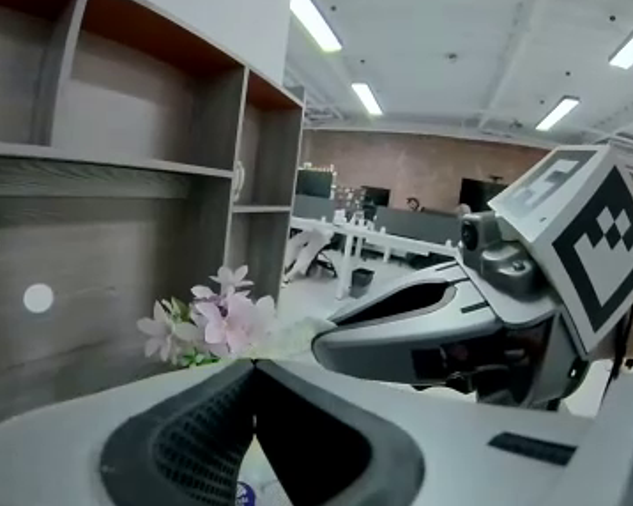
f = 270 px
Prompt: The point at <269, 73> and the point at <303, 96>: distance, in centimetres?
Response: The point at <269, 73> and the point at <303, 96> are 16 centimeters apart.

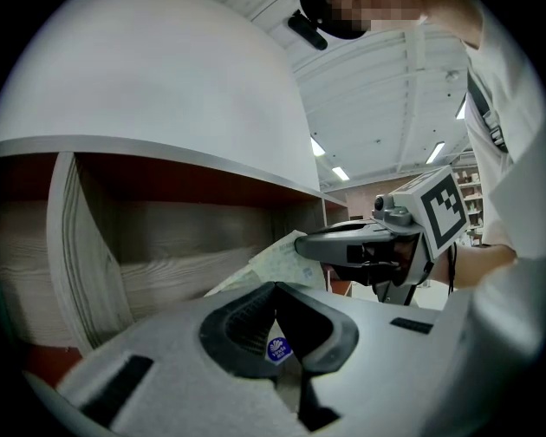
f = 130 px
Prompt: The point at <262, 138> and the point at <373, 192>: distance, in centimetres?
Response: The point at <262, 138> and the point at <373, 192> are 499 centimeters apart.

